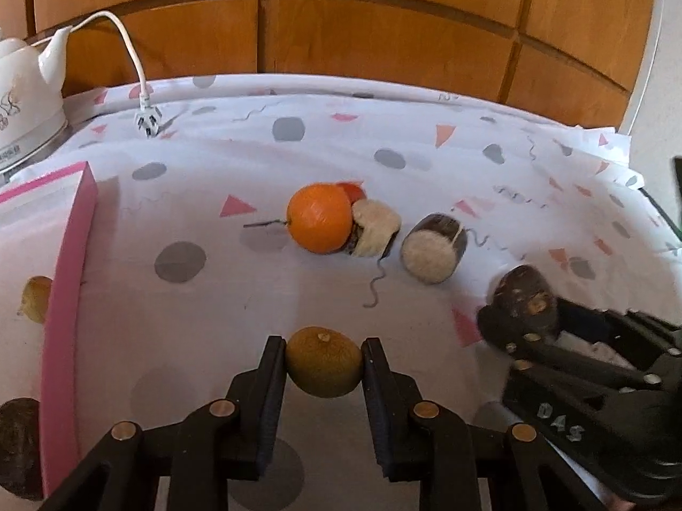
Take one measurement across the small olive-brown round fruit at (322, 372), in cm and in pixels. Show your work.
True span ≈ 2.5 cm
Edge pixels: (320, 398), (327, 328)
Apparent span = √((327 - 320)² + (398 - 328)²) = 70 px
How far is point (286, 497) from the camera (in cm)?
9.8
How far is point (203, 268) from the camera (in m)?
0.18
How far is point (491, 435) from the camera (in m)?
0.07
